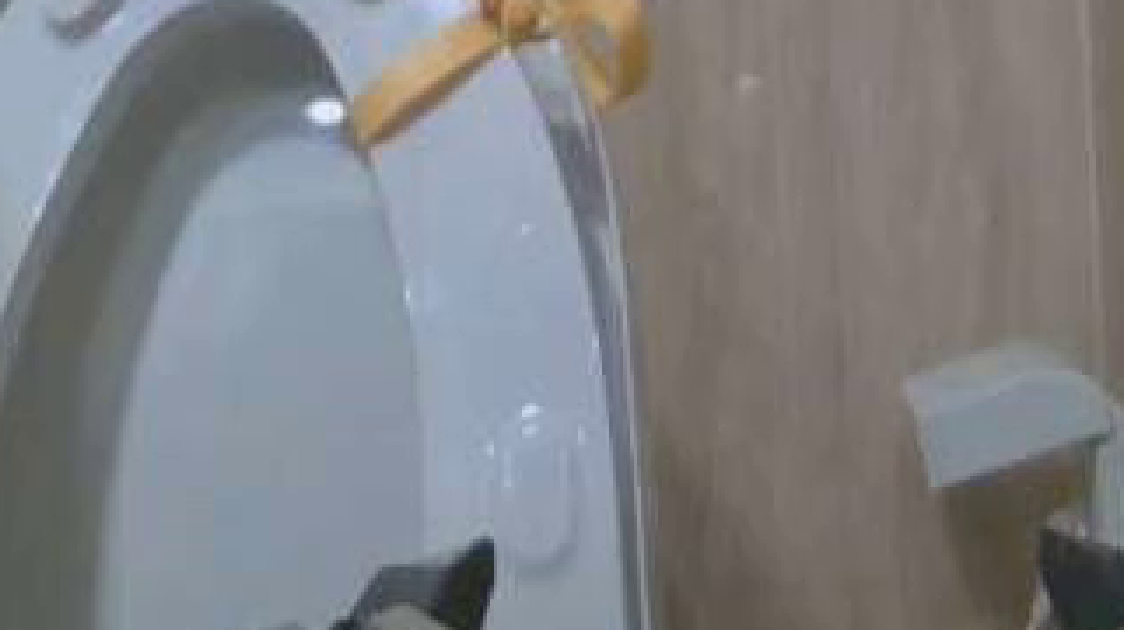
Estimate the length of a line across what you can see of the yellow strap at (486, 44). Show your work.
Actual span ≈ 10.6 cm
Opposite edges: (402, 58), (640, 21)
Span in pixels = √((640 − 402)² + (58 − 21)²) = 241 px
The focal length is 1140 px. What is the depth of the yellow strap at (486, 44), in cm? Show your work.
Distance from the camera = focal length × actual span ÷ span in pixels = 1140 × 10.6 ÷ 241 = 50.1 cm
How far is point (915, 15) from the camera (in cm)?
78.7
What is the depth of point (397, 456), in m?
0.52
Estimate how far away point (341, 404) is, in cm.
52.3
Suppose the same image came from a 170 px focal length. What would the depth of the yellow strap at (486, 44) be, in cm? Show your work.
Distance from the camera = focal length × actual span ÷ span in pixels = 170 × 10.6 ÷ 241 = 7.5 cm
